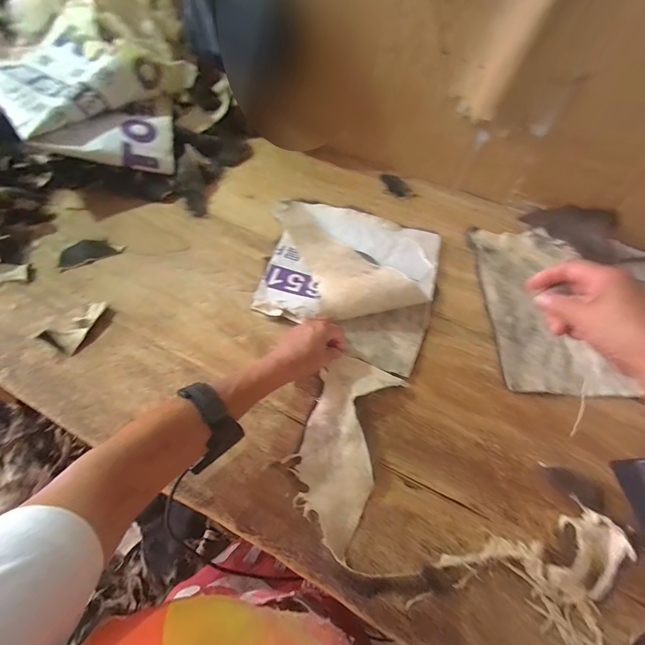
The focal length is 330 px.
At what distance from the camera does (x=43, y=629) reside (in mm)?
182

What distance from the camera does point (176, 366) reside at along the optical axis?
481mm

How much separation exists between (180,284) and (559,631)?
65.5 centimetres

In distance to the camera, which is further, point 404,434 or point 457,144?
point 457,144

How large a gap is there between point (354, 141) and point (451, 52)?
25.5 cm

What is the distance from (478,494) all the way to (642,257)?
625 mm

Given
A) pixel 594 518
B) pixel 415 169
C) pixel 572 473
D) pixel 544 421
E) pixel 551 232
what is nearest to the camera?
pixel 594 518

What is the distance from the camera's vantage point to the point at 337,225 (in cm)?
63.4

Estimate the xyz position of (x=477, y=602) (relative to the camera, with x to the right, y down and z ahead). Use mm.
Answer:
(164, 298, 351)

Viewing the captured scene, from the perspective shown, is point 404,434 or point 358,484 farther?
point 404,434

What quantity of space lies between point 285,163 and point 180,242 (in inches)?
12.88

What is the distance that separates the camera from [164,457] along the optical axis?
0.281 metres

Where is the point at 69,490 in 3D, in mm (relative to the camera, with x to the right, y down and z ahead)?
(-185, 123, 237)

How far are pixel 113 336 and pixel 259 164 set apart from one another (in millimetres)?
503

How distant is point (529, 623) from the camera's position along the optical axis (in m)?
0.345

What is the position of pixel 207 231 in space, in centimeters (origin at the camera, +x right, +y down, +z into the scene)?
(-22.5, -17.7, 64.5)

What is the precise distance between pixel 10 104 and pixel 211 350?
59.8cm

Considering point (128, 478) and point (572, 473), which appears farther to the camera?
point (572, 473)

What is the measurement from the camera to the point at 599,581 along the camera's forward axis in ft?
1.156

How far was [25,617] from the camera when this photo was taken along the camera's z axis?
172 millimetres

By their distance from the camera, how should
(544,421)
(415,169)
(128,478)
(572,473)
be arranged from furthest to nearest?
(415,169) > (544,421) > (572,473) > (128,478)

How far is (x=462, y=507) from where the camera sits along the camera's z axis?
0.403 metres

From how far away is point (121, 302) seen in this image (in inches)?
20.84
